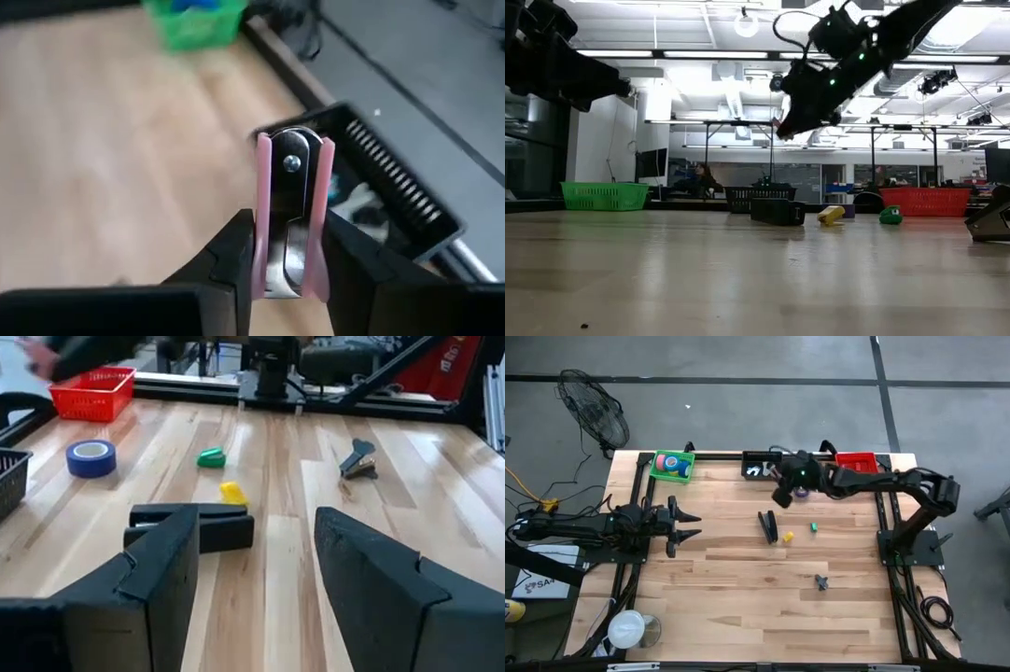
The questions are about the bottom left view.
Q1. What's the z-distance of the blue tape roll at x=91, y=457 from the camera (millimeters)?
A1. 475 mm

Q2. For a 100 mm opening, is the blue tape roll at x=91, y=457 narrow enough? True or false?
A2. True

